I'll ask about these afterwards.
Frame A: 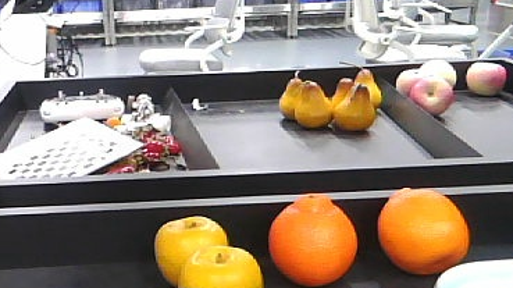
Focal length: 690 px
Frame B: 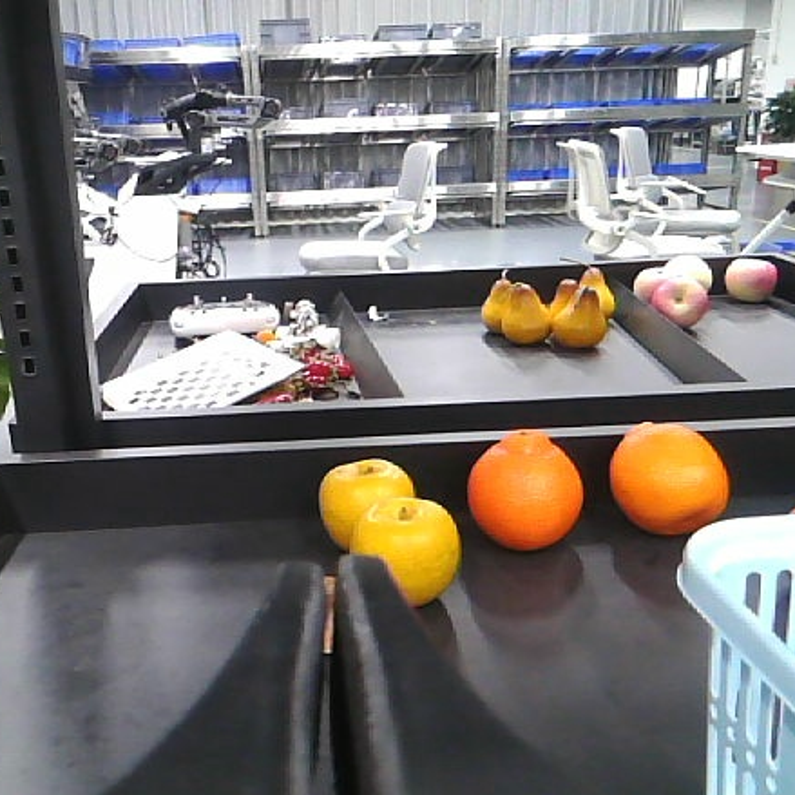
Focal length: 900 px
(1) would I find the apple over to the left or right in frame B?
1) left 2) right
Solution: 2
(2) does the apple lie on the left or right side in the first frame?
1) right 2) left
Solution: 1
